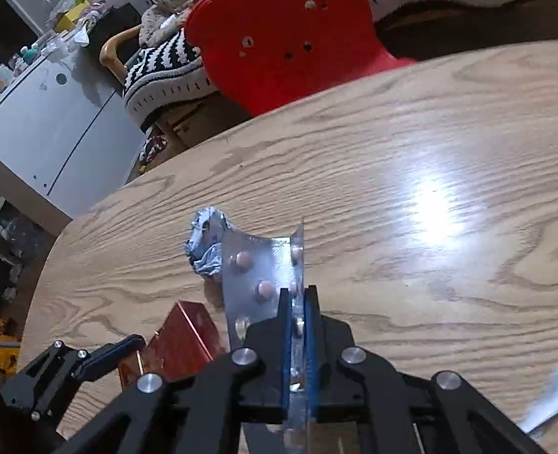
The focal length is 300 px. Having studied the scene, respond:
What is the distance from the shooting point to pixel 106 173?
130.5 cm

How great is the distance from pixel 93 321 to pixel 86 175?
1.19 meters

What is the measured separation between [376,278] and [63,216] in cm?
136.9

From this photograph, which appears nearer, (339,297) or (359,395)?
(359,395)

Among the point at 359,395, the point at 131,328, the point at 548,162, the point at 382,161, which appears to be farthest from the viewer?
the point at 131,328

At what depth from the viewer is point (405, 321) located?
0.14 metres

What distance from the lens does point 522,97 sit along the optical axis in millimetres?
159

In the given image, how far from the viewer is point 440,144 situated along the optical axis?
0.591ft

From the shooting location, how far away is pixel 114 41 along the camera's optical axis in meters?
0.86

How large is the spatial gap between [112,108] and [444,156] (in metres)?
1.67

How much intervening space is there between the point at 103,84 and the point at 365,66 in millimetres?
1452

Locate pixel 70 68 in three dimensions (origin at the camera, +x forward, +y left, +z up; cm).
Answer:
(110.4, 107.2, 78.4)

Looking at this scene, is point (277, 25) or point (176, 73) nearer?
point (277, 25)

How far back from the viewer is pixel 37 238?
120.8 cm

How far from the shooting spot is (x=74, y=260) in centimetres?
39.6

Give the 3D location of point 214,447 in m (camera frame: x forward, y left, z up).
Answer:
(0.049, 0.014, -0.045)

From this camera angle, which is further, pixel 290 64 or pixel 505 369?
pixel 290 64

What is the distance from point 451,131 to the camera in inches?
7.09

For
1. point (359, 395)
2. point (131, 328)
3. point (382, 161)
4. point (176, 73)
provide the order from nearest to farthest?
1. point (359, 395)
2. point (382, 161)
3. point (131, 328)
4. point (176, 73)

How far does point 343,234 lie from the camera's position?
18.5 centimetres

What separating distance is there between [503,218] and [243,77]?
0.51 metres

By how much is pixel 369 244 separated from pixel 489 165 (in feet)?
0.31

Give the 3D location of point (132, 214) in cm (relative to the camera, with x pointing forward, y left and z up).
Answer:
(35.2, 18.5, 1.5)
